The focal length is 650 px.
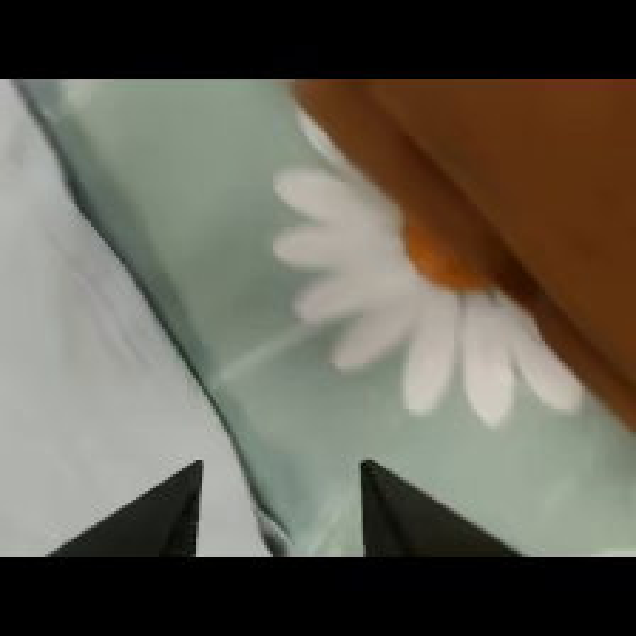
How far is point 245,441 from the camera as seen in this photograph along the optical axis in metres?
0.249

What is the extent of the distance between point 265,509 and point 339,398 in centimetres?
6.1

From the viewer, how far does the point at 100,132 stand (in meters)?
0.229

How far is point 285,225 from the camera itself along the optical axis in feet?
0.693

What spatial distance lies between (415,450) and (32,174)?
175mm

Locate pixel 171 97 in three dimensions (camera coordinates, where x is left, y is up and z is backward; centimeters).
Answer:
(3.4, 8.4, -21.3)

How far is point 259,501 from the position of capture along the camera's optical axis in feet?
0.842

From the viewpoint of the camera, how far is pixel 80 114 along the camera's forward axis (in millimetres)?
230

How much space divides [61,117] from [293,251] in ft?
0.326

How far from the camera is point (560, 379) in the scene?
191 mm

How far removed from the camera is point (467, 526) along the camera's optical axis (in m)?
0.146

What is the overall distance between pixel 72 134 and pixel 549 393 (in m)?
0.184

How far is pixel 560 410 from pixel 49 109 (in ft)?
0.658

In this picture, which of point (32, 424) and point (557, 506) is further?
point (32, 424)

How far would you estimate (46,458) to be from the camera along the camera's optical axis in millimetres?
302

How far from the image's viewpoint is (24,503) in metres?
0.320

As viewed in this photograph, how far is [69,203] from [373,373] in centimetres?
13.1

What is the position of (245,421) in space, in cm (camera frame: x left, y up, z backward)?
(1.2, -2.6, -24.5)

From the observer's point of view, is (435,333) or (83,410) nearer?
(435,333)

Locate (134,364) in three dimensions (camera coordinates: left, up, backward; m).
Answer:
(0.056, -0.005, -0.260)
